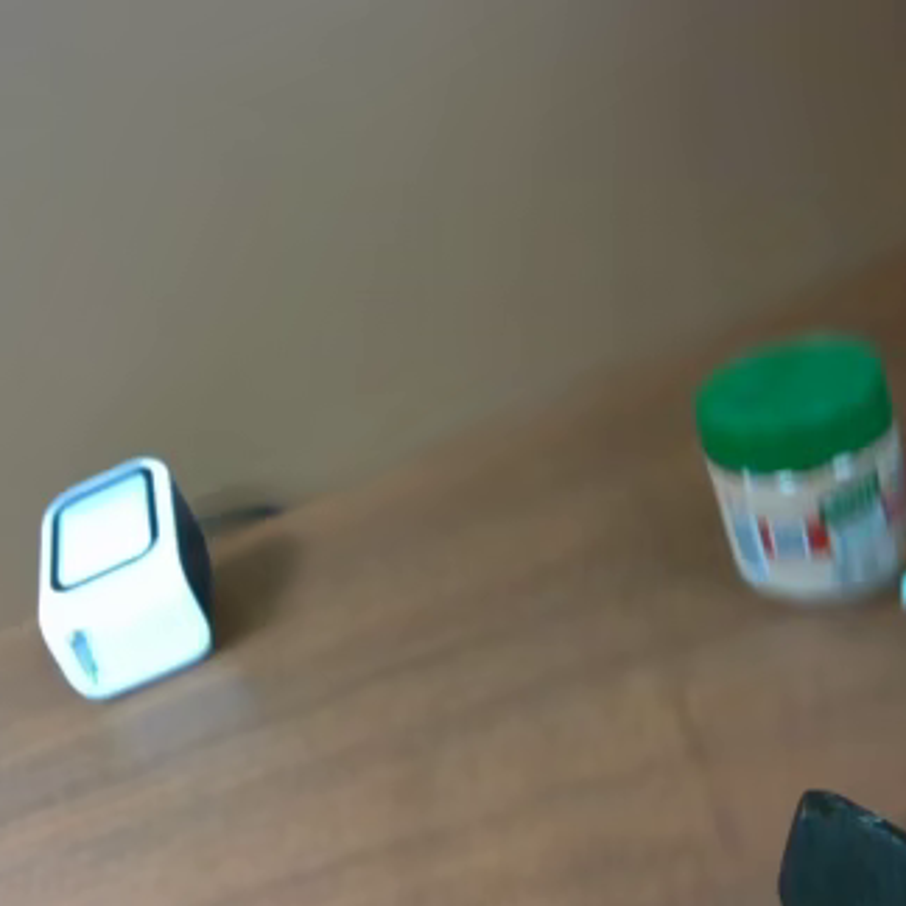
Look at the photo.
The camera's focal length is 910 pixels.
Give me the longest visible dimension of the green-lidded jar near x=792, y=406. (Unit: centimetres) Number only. 9.9
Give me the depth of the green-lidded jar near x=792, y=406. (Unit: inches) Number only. 12.6
